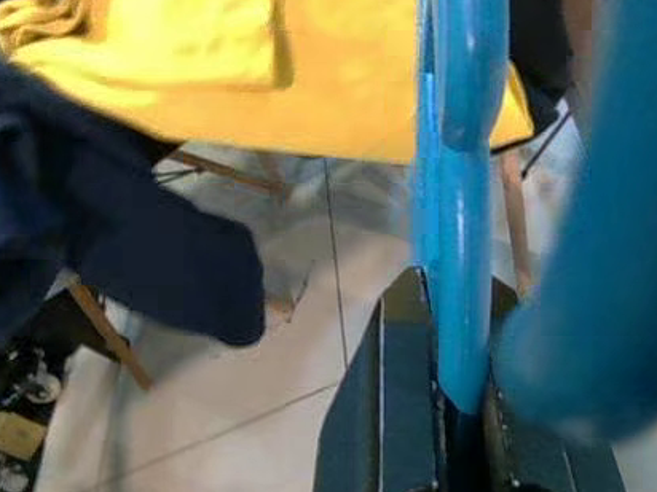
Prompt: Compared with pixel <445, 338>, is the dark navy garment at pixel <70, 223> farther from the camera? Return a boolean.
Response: true

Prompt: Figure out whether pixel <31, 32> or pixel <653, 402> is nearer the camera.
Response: pixel <653, 402>

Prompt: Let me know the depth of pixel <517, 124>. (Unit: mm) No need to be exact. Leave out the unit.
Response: 382

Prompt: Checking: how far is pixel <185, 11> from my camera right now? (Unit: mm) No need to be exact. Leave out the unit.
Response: 370

